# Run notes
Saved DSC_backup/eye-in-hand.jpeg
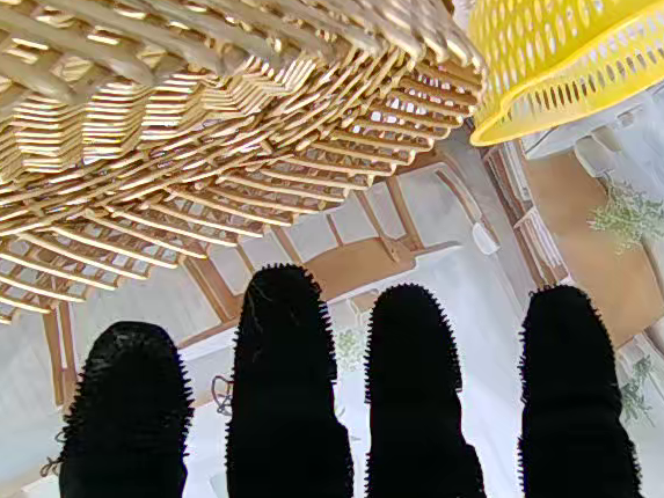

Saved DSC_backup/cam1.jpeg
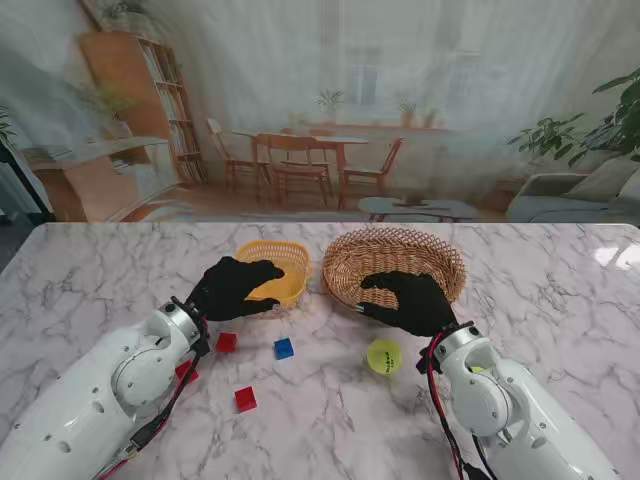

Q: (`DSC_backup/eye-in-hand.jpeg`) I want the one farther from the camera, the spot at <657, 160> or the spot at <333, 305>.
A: spot at <657, 160>
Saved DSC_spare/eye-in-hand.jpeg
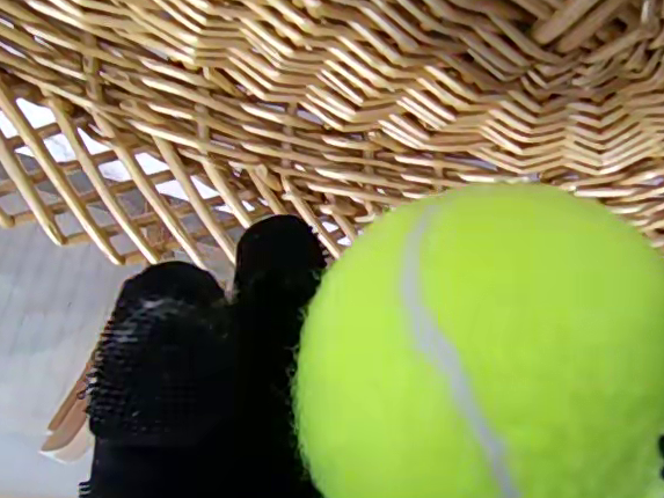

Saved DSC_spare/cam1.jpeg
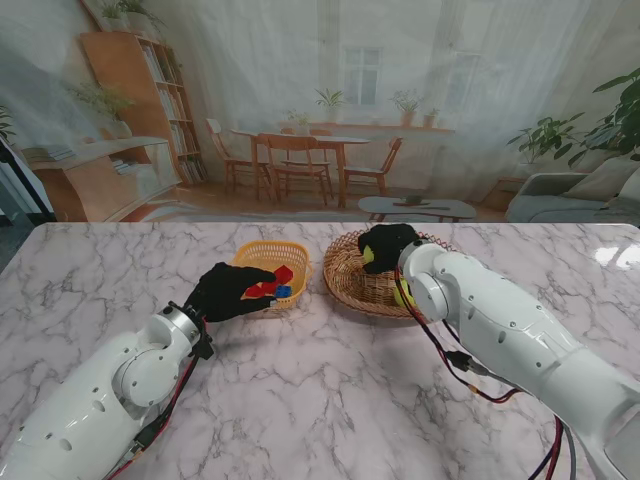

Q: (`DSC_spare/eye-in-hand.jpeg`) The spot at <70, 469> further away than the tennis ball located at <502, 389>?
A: yes
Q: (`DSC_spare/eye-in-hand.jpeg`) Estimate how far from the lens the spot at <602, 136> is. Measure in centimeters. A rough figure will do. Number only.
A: 19
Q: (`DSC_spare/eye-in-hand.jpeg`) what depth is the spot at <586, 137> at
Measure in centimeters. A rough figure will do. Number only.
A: 19
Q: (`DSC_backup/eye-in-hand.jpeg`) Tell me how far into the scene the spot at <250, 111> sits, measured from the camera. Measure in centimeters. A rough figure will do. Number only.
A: 33
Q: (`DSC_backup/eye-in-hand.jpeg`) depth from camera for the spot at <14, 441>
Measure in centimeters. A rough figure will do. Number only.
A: 61
